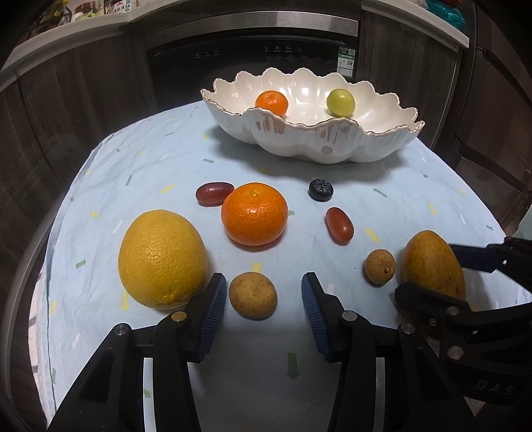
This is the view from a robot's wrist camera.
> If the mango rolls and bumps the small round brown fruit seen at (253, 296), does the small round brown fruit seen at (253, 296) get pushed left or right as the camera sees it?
Left.
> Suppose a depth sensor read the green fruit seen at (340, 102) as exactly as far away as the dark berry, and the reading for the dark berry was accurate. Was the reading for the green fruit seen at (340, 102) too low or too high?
Too low.
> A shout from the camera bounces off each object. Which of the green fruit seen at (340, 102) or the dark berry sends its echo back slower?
The green fruit.
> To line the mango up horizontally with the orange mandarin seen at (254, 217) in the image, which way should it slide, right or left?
Left.
